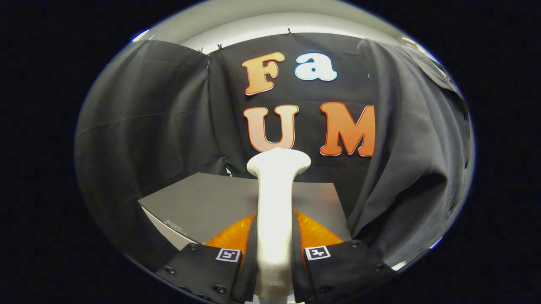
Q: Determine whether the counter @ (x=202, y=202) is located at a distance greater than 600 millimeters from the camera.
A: nope
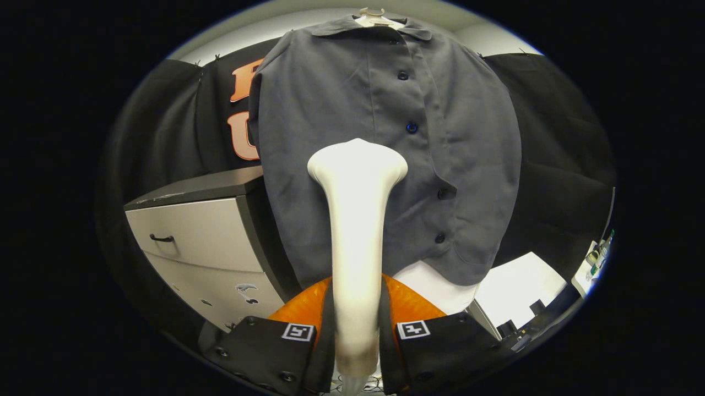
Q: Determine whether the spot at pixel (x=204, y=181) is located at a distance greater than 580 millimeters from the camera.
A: nope
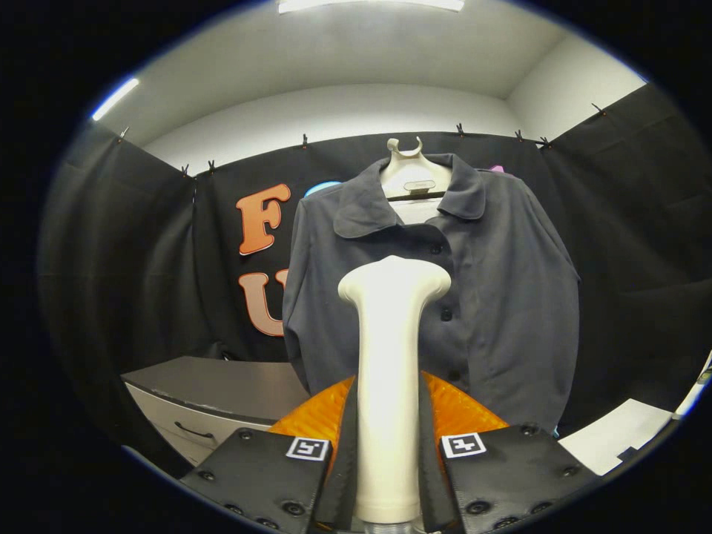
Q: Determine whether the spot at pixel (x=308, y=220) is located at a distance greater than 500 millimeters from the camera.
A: nope
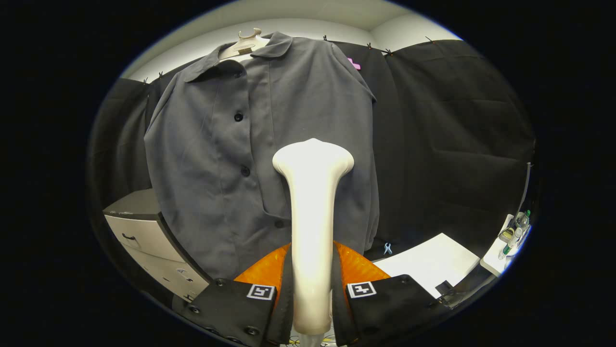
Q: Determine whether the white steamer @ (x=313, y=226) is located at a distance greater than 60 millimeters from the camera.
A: yep
